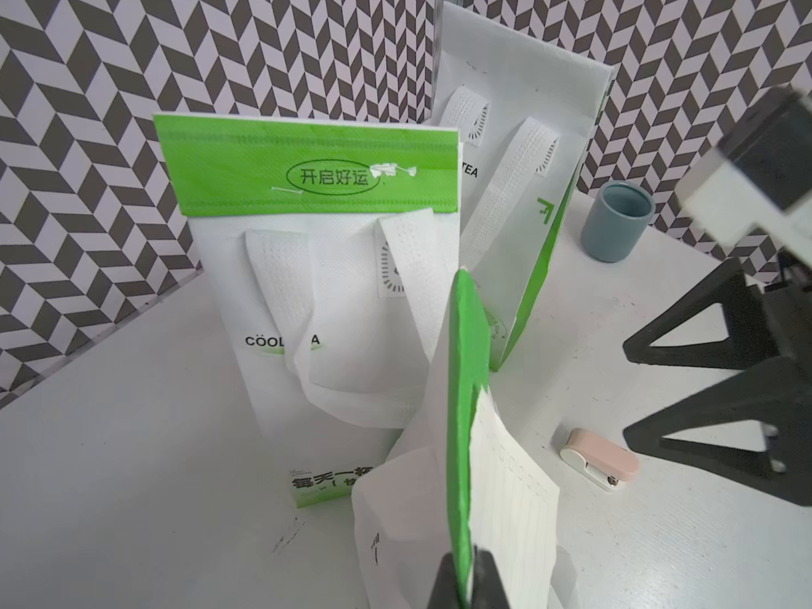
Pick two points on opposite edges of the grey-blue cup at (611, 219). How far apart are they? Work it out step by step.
Real size ≈ 6.7 cm
Edge pixels: (591, 209), (640, 234)
Size in pixels = sqrt((640 - 591)^2 + (234 - 209)^2) = 55 px
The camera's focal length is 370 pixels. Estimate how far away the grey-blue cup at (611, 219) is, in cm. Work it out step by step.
Distance = focal length * real size / size in pixels = 370 * 6.7 / 55 = 45.1 cm
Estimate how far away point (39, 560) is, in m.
0.287
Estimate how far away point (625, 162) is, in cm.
59.9
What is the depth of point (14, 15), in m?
0.255
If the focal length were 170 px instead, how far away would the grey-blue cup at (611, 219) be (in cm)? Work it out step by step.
Distance = focal length * real size / size in pixels = 170 * 6.7 / 55 = 20.7 cm
